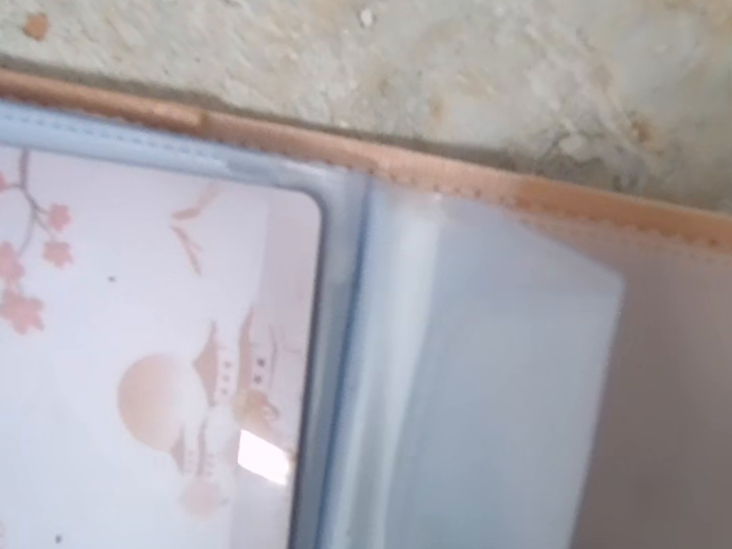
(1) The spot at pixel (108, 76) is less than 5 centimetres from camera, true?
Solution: no
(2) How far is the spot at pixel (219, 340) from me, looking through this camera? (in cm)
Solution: 9.9 centimetres
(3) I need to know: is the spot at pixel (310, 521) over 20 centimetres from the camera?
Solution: no
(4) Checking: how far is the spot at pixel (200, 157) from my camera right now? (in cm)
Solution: 10.0 centimetres
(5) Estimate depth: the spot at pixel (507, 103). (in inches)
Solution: 3.6 inches
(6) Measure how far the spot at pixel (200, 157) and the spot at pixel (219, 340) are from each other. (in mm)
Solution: 24 millimetres
